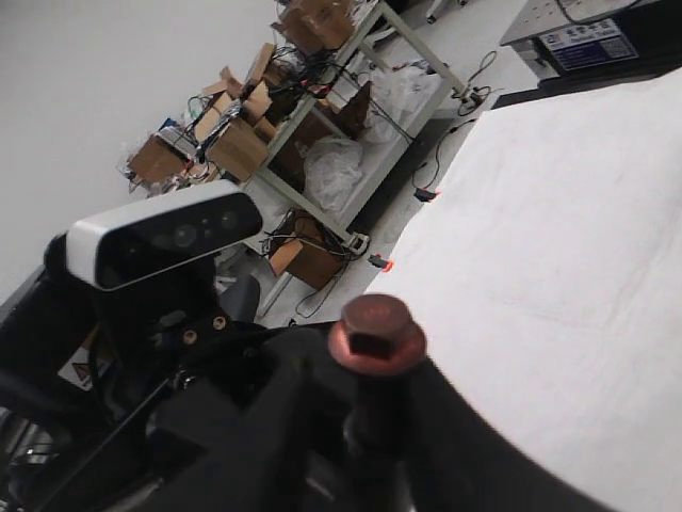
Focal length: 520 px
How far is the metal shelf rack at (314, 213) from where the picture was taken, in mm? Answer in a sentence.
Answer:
The z-distance from the camera to the metal shelf rack at (314, 213) is 2624 mm.
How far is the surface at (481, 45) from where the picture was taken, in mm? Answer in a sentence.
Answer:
The z-distance from the camera to the surface at (481, 45) is 3138 mm.
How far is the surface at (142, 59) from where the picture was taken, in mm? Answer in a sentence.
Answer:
The z-distance from the camera to the surface at (142, 59) is 3712 mm.
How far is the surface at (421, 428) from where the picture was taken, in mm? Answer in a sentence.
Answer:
The z-distance from the camera to the surface at (421, 428) is 93 mm.
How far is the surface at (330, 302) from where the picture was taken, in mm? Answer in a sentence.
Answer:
The z-distance from the camera to the surface at (330, 302) is 2592 mm.
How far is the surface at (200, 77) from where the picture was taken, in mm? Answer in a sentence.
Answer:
The z-distance from the camera to the surface at (200, 77) is 3868 mm.
